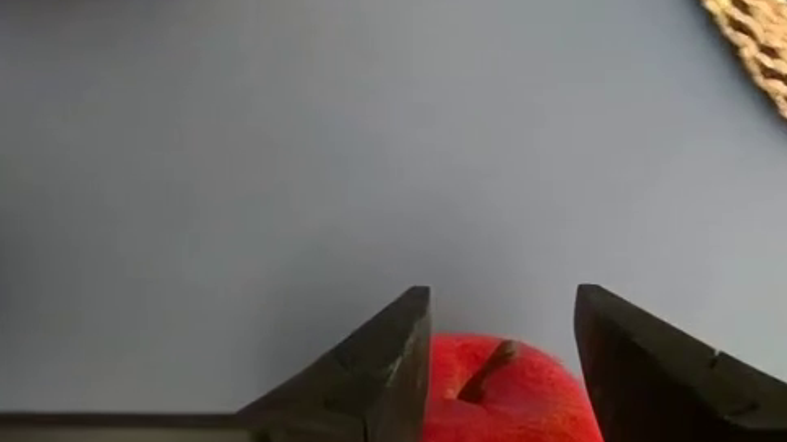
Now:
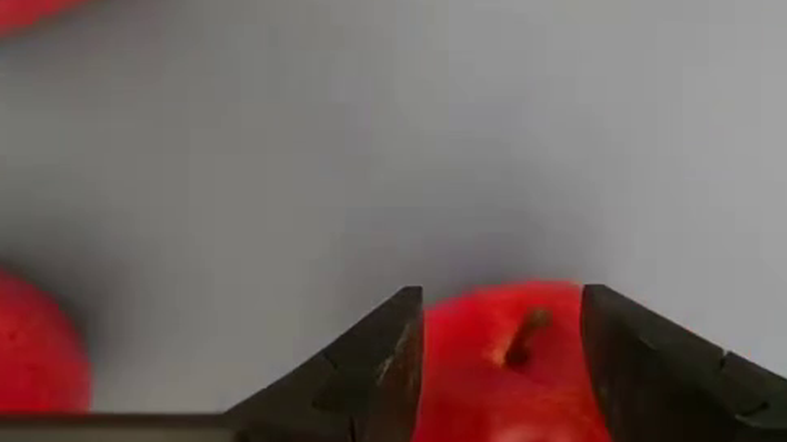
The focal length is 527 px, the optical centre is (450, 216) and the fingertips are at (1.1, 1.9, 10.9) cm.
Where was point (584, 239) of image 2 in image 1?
[510, 287]
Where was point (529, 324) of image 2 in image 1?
[495, 359]
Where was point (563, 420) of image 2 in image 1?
out of view
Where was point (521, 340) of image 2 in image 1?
[479, 379]
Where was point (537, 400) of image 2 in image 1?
[503, 430]
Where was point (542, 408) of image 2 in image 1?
[509, 436]
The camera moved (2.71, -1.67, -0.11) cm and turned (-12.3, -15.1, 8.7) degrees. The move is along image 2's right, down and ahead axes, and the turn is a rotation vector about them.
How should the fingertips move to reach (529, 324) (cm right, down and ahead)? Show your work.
In image 1: (495, 359)
Lens distortion: small
With the camera's turn undone = (495, 359) rotated by (12.3, 15.1, -8.7) degrees = (651, 228)
Disparity in x = 651 - 529 = 122 px
Pixels from centre = 651 - 450 = 201 px
Depth = (focal length * move right - pixels from centre * move ahead) / disparity = (527 * 2.71 - 201 * (-0.11)) / 122 = (1428.17 - (-22.11)) / 122 = 1450.28 / 122 = 11.9 cm
Right of the camera = (x - centre x) * depth / focal length = (529 - 450) * 11.9 / 527 = 1.8 cm
Down from the camera = (y - centre y) * depth / focal length = (324 - 216) * 11.9 / 527 = 2.4 cm
From the fingertips = (right, down, depth) - fingertips = (1.8, 2.4, 11.9) - (1.1, 1.9, 10.9) = (0.7, 0.5, 1.0) cm
Between the fingers? maybe
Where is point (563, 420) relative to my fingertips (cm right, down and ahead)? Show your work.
In image 1: out of view, so can't triangulate
Depth: about 10.1 cm
Right of the camera = (x - centre x) * depth / focal length = (563 - 450) * 10.1 / 527 = 2.2 cm
Down from the camera = (y - centre y) * depth / focal length = (420 - 216) * 10.1 / 527 = 3.9 cm
From the fingertips = (right, down, depth) - fingertips = (2.2, 3.9, 10.1) - (1.1, 1.9, 10.9) = (1.1, 2.0, -0.8) cm
Between the fingers? maybe
